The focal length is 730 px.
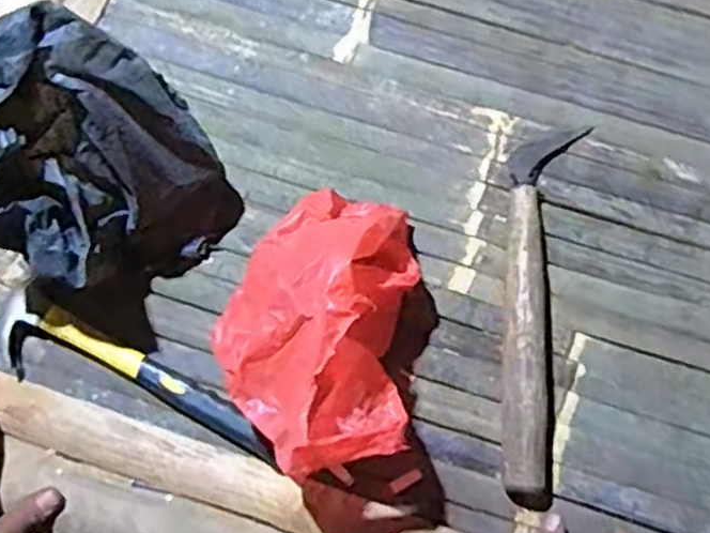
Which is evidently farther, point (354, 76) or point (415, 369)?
point (354, 76)

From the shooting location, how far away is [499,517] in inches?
23.20

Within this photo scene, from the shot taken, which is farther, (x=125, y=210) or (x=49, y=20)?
(x=125, y=210)

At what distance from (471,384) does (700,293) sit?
0.726 ft

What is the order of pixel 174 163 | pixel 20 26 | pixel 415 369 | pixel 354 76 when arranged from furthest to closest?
pixel 354 76, pixel 415 369, pixel 174 163, pixel 20 26

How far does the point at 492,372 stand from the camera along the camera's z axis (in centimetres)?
62.6

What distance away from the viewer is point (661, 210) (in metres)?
0.664

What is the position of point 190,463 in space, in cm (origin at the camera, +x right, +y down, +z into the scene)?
(-13.2, 15.8, 59.4)

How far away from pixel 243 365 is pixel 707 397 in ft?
1.271

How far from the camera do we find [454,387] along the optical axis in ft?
2.063

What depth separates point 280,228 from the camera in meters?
0.574

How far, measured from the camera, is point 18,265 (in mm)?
647

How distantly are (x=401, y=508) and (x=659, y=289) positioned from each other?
0.967 feet

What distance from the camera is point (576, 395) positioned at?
615 mm

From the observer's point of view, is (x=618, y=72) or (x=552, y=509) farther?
(x=618, y=72)

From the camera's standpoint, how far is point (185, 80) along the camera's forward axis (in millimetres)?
688

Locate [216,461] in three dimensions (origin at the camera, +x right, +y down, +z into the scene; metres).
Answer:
(-0.112, 0.157, 0.597)

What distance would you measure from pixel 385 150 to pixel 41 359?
357 millimetres

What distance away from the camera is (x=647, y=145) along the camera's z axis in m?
0.684

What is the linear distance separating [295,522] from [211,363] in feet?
0.496

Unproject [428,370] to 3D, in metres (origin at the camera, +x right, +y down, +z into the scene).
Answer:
(0.063, 0.089, 0.631)

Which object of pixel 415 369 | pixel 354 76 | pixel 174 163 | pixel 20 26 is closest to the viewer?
pixel 20 26

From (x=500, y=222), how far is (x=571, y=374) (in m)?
0.146
